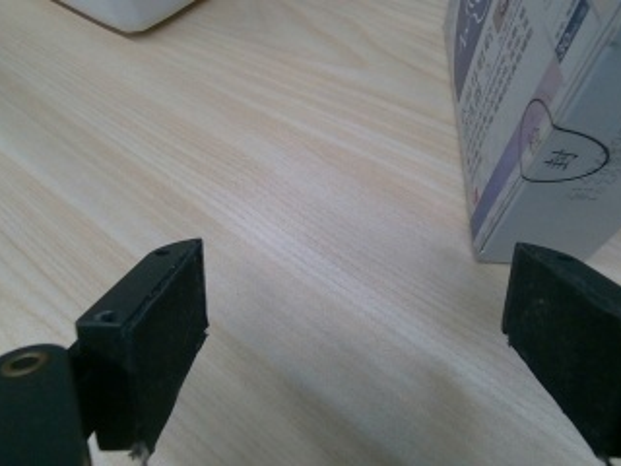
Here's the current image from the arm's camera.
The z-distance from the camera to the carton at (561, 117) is 8.7 cm.
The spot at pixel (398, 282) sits 13.8 cm from the camera.
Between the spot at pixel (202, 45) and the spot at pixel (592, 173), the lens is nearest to the spot at pixel (592, 173).
